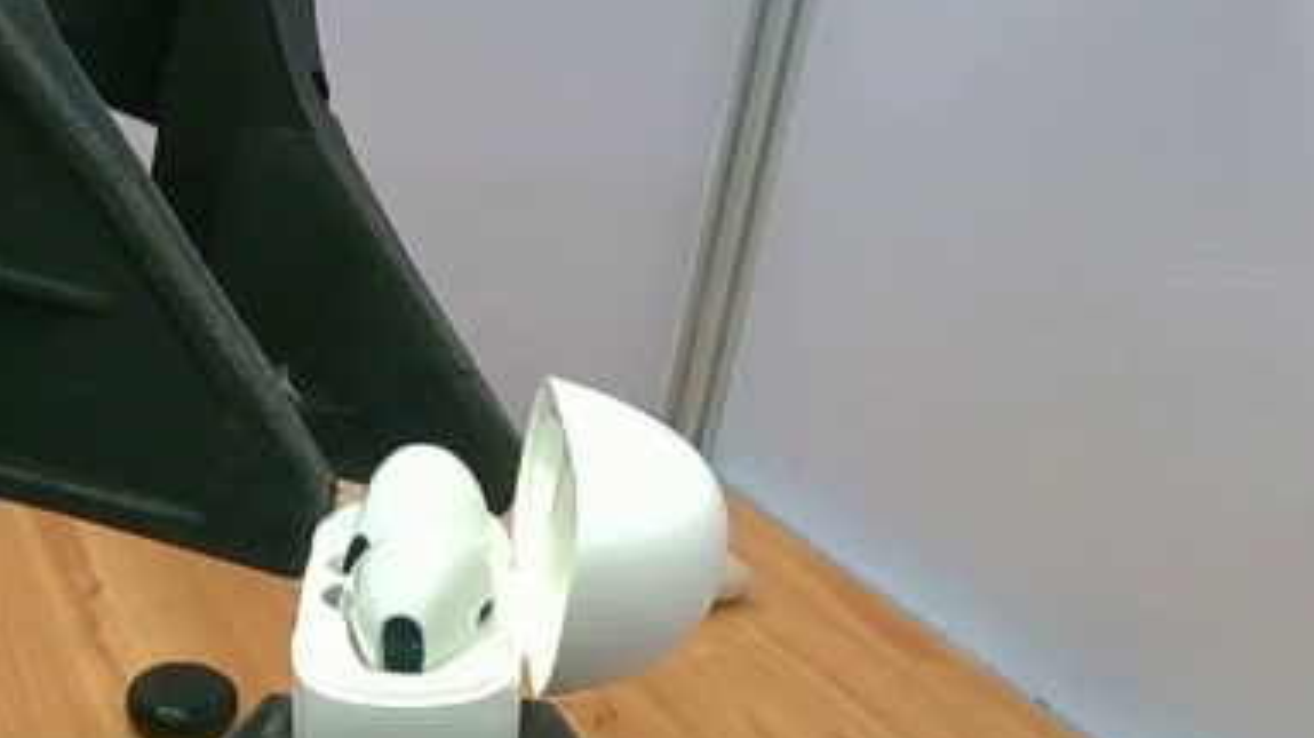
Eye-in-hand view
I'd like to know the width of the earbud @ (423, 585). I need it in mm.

13

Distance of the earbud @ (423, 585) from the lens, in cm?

11.6

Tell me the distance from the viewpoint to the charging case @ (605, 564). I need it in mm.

120

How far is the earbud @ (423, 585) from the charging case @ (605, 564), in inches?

0.7

